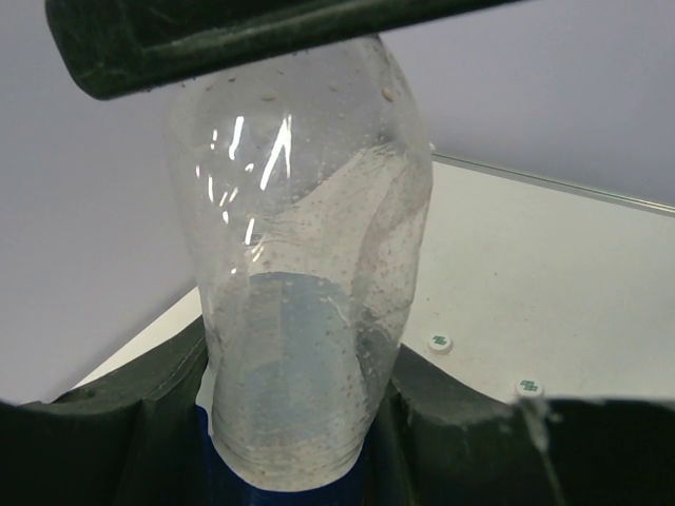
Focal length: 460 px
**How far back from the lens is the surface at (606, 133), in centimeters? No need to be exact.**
75

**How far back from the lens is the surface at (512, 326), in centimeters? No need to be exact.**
61

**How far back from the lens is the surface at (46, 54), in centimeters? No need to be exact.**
52

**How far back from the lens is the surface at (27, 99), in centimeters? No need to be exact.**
52

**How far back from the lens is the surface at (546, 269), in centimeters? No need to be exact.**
67

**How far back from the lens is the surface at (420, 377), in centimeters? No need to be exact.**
9

